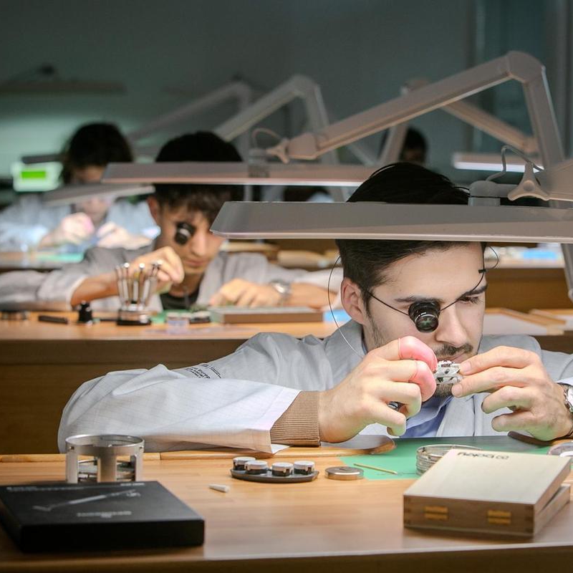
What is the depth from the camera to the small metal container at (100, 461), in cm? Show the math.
Edges: (65, 459), (143, 457)
Real span across the view ≈ 10.2 cm
Span in the image = √((143 − 65)² + (459 − 457)²) = 78 px
Focal length ≈ 1100 px
Depth = focal length × real span / span in the image = 1100 × 10.2 / 78 = 143.8 cm
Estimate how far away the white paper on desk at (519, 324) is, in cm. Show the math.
Edges: (483, 326), (547, 328)
Real span across the view ≈ 18.0 cm
Span in the image = √((547 − 483)² + (328 − 326)²) = 64 px
Depth = focal length × real span / span in the image = 1100 × 18.0 / 64 = 309.4 cm
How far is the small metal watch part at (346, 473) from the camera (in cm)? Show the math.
Edges: (325, 472), (363, 473)
Real span across the view ≈ 5.4 cm
Span in the image = √((363 − 325)² + (473 − 472)²) = 38 px
Depth = focal length × real span / span in the image = 1100 × 5.4 / 38 = 156.3 cm
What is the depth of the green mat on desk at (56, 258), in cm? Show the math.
Edges: (36, 257), (82, 259)
Real span across the view ≈ 21.3 cm
Span in the image = √((82 − 36)² + (259 − 257)²) = 46 px
Depth = focal length × real span / span in the image = 1100 × 21.3 / 46 = 509.3 cm
